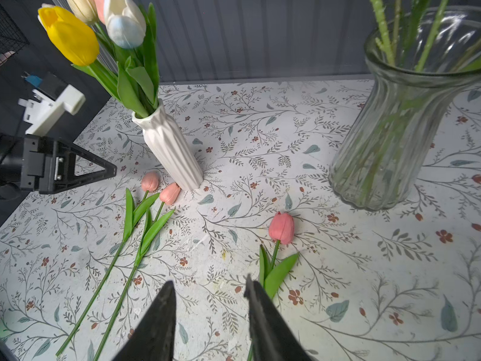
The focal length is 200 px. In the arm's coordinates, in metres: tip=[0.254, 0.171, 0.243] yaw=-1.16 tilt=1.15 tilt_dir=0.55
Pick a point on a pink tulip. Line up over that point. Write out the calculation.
Pink tulip: at (281, 228)
Where the gripper would land: (264, 329)
Offset right in the image ≈ 0.045 m
Offset up in the image ≈ 0.110 m
Image right, in the arm's axes = (cos(yaw), sin(yaw)) = (cos(-1.16), sin(-1.16)) = (0.399, -0.917)
Image up, in the arm's axes = (-sin(yaw), cos(yaw)) = (0.917, 0.399)
Move = offset right × image right + offset up × image up = 0.045 × (0.399, -0.917) + 0.110 × (0.917, 0.399) = (0.119, 0.003) m
Goal = tip + move = (0.254, 0.171) + (0.119, 0.003) = (0.373, 0.174) m
Length of the move = √(0.119² + 0.003²) = 0.119 m
Already lined up (within 0.02 m)? 0.119 ≥ 0.02, so no
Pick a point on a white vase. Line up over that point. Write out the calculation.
White vase: at (165, 140)
Where the gripper would land: (264, 329)
Offset right in the image ≈ -0.108 m
Offset up in the image ≈ 0.220 m
Image right, in the arm's axes = (cos(yaw), sin(yaw)) = (cos(-1.16), sin(-1.16)) = (0.399, -0.917)
Image up, in the arm's axes = (-sin(yaw), cos(yaw)) = (0.917, 0.399)
Move = offset right × image right + offset up × image up = -0.108 × (0.399, -0.917) + 0.220 × (0.917, 0.399) = (0.159, 0.187) m
Goal = tip + move = (0.254, 0.171) + (0.159, 0.187) = (0.413, 0.358) m
Length of the move = √(0.159² + 0.187²) = 0.245 m
Already lined up (within 0.02 m)? 0.245 ≥ 0.02, so no
